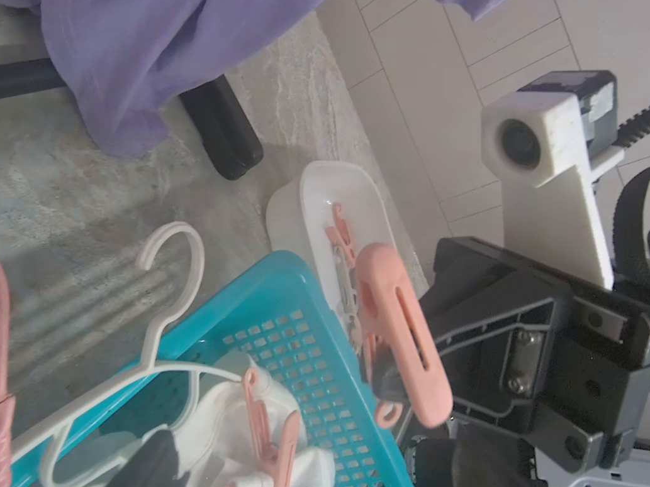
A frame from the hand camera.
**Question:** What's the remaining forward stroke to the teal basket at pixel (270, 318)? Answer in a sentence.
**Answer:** Along the tool axis, the teal basket at pixel (270, 318) sits beyond the tool tip by 18.8 cm.

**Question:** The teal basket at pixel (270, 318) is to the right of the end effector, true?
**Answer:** Nope

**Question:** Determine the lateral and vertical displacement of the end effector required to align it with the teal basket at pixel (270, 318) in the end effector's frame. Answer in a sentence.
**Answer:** The alignment correction needed for the teal basket at pixel (270, 318) in the gripper's frame is 3.7 cm left and 13.3 cm down.

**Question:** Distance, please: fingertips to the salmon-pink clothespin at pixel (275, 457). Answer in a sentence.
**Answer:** The salmon-pink clothespin at pixel (275, 457) sits 19.5 cm from the gripper's fingertips.

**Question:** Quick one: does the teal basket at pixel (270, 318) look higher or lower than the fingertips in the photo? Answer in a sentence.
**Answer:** The teal basket at pixel (270, 318) is higher in the photo.

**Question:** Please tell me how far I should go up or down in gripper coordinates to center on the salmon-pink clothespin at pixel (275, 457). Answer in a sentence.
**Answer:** The gripper's vertical error to the salmon-pink clothespin at pixel (275, 457), expressed in its own frame, is 16.3 cm down.

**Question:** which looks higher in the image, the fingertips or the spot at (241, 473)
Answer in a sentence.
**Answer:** In the image, the fingertips appear higher than the spot at (241, 473).

